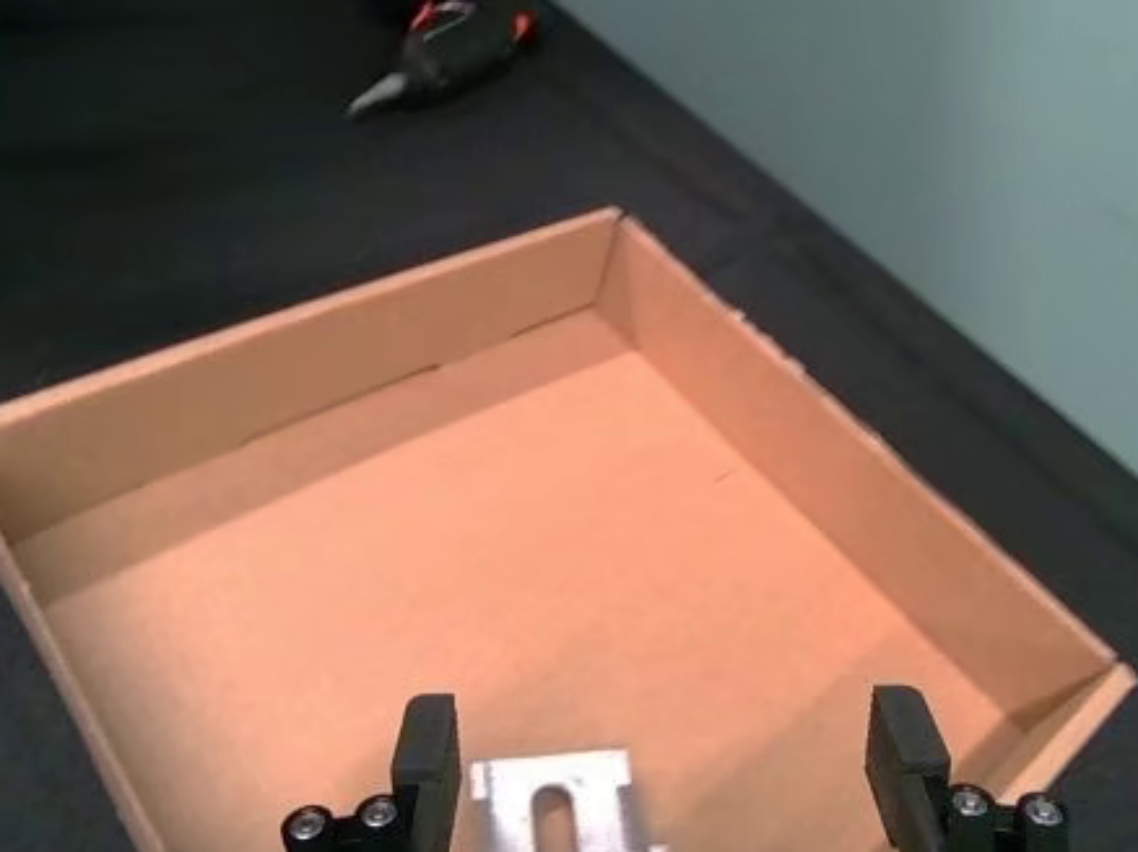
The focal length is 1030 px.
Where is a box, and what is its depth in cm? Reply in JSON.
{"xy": [359, 523], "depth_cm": 27.5}
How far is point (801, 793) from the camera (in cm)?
25.0
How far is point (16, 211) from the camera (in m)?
0.329
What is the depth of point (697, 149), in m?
0.453
